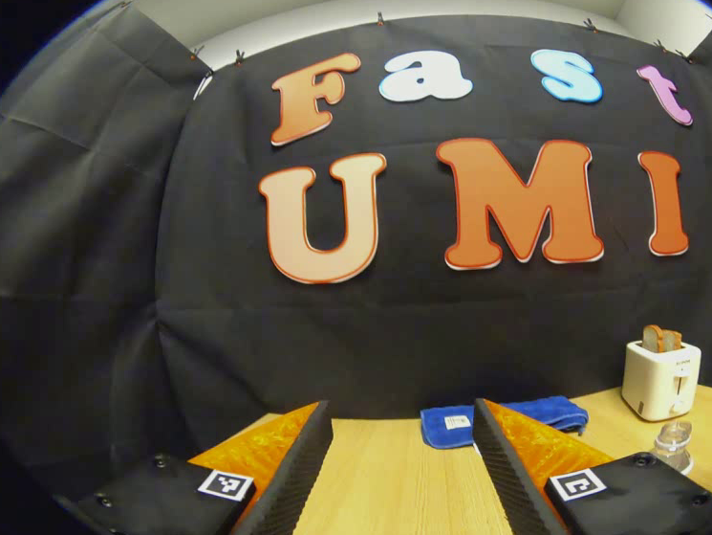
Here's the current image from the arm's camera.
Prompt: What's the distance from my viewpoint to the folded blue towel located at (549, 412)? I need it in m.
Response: 0.46 meters

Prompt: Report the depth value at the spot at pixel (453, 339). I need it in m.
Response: 0.62 meters

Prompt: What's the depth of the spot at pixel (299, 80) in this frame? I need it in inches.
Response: 30 inches

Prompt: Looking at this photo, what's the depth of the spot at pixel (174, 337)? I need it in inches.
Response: 27 inches

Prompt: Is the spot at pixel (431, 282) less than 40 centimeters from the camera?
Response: no

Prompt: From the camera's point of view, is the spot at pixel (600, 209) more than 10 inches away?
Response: yes

